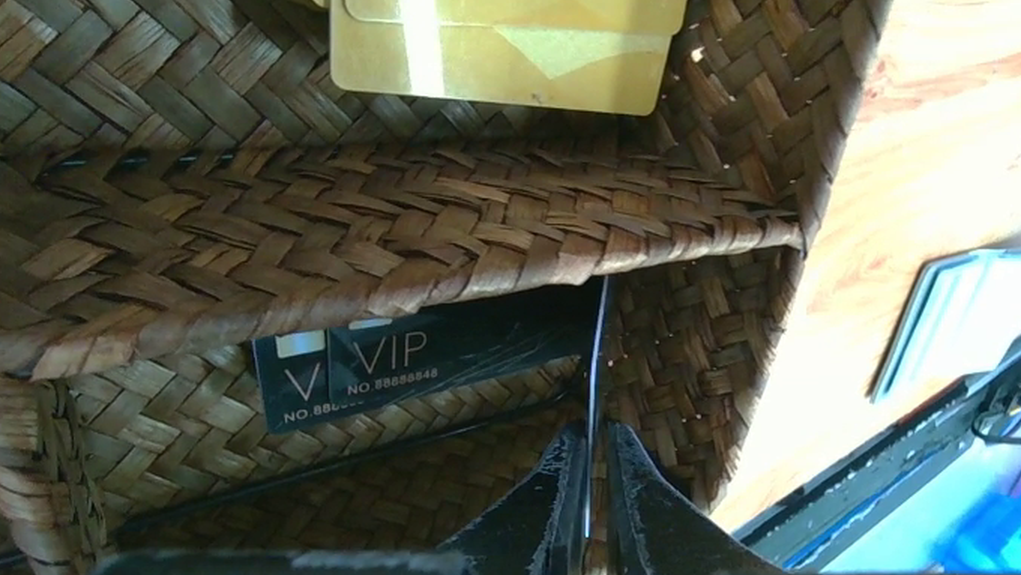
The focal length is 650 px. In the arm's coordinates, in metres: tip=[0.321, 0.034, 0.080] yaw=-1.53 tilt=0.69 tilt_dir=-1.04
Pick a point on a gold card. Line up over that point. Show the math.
Gold card: at (503, 65)
Spot straight below the gripper: (486, 333)
Error right in the picture ≈ 0.006 m
Error up in the picture ≈ 0.072 m
Picture right, in the arm's axes = (cos(yaw), sin(yaw)) = (cos(-1.53), sin(-1.53)) = (0.041, -0.999)
Picture up, in the arm's axes = (-sin(yaw), cos(yaw)) = (0.999, 0.041)
Move = error right · picture right + error up · picture up = 0.006 · (0.041, -0.999) + 0.072 · (0.999, 0.041) = (0.072, -0.003) m
New position = tip + move = (0.321, 0.034) + (0.072, -0.003) = (0.393, 0.031) m
Distance to move = √(0.072² + (-0.003)²) = 0.072 m
Lined up before moving (within 0.02 m)? 0.072 ≥ 0.02, so no
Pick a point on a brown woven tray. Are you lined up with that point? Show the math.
Brown woven tray: at (385, 204)
Spot straight below the gripper: (486, 333)
Error right in the picture ≈ -0.030 m
Error up in the picture ≈ 0.053 m
Picture right, in the arm's axes = (cos(yaw), sin(yaw)) = (cos(-1.53), sin(-1.53)) = (0.041, -0.999)
Picture up, in the arm's axes = (-sin(yaw), cos(yaw)) = (0.999, 0.041)
Move = error right · picture right + error up · picture up = -0.030 · (0.041, -0.999) + 0.053 · (0.999, 0.041) = (0.052, 0.032) m
New position = tip + move = (0.321, 0.034) + (0.052, 0.032) = (0.373, 0.066) m
Distance to move = √(0.052² + 0.032²) = 0.061 m
Lined up (within 0.02 m)? 0.061 ≥ 0.02, so no
